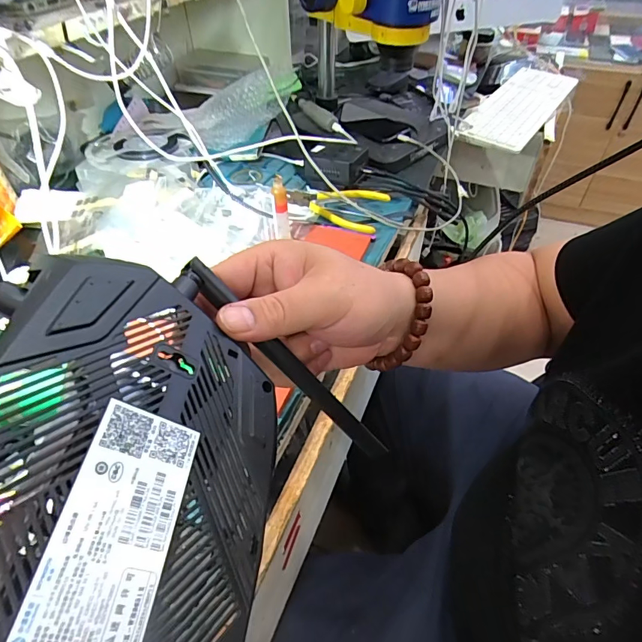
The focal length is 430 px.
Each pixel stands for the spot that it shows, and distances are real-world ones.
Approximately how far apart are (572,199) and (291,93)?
4.984 ft

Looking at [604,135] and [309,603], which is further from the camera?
[604,135]

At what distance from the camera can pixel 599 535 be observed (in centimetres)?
25.8

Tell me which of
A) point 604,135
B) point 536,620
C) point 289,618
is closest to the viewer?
point 536,620

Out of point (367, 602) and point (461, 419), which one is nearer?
point (367, 602)

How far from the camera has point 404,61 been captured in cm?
66.2

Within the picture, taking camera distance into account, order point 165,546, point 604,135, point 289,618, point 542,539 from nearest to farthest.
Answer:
point 165,546 < point 542,539 < point 289,618 < point 604,135

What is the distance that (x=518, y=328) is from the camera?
1.247 ft

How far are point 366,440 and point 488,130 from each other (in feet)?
2.557

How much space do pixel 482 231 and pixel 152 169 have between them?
1223 mm

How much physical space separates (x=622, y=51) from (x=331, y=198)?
159.7 centimetres

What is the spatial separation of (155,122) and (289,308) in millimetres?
757

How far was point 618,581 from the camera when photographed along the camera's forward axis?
9.22 inches

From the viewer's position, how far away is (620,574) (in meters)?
0.235

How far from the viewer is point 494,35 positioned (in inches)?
40.54

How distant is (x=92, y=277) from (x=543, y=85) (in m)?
1.147

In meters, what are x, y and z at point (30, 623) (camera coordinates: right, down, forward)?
(-0.085, 0.089, 0.127)

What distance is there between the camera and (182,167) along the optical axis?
2.107ft

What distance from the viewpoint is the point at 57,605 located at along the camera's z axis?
5.23 inches

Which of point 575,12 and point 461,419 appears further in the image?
point 575,12

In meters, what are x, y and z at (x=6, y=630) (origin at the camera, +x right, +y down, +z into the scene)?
(-0.090, 0.088, 0.123)

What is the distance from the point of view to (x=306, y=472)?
389mm

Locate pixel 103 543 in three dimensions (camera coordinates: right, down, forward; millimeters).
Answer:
(-74, 76, 147)
